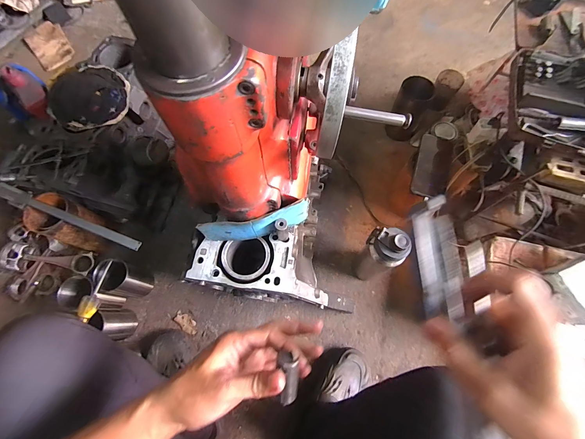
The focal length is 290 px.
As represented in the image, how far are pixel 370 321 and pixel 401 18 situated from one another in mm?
1096

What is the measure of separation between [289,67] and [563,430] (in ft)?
1.139

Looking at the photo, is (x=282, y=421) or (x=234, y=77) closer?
(x=234, y=77)

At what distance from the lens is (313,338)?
2.462ft

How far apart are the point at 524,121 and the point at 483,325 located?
0.469 m

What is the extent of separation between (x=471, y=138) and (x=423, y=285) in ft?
1.951

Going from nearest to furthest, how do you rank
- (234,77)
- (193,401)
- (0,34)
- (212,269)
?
(234,77), (193,401), (212,269), (0,34)

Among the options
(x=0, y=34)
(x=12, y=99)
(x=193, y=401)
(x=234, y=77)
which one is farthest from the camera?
(x=0, y=34)

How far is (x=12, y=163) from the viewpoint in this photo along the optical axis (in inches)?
23.96

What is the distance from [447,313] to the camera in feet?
0.807

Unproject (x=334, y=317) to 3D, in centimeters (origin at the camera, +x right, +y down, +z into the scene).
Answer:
(10.8, 25.6, 75.7)

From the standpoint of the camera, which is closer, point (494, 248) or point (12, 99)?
point (494, 248)

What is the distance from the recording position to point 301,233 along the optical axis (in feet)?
2.237

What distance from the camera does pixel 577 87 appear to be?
0.529m

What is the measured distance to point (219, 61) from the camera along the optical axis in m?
0.217

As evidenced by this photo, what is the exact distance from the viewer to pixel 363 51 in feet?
3.483

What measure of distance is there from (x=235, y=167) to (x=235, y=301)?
0.532 m

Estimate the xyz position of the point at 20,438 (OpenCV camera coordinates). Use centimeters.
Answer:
(-29.1, 23.4, 31.2)

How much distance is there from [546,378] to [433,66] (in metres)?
1.121

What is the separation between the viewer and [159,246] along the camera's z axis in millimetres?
828

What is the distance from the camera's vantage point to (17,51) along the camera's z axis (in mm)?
1033

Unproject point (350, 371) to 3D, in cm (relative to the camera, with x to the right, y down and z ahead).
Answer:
(13.3, 35.0, 67.1)
